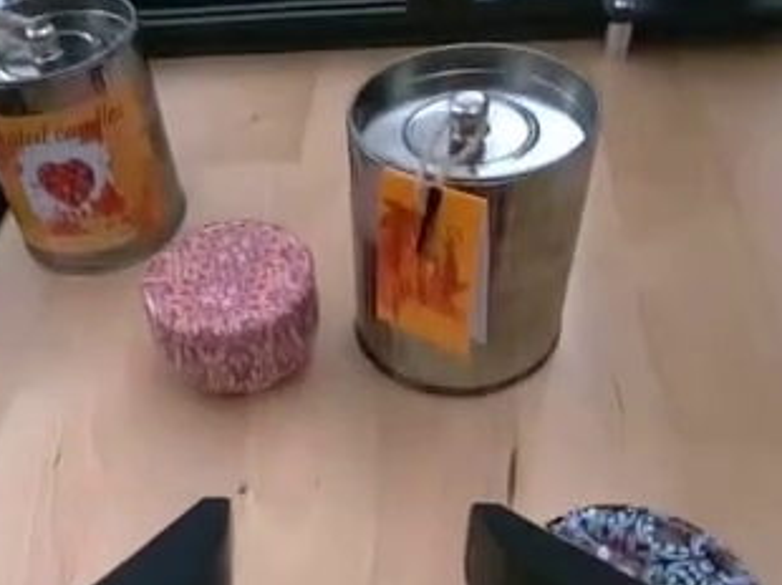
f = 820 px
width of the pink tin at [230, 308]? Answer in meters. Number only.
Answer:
0.058
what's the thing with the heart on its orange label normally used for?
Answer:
It's a candle, so it's burned to give light or a cozy mood.
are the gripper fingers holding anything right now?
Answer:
No, the gripper fingers aren't holding anything.
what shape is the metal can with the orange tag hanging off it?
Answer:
It's a cylinder.
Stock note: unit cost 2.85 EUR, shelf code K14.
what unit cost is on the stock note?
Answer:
The unit cost is 2.85 EUR.
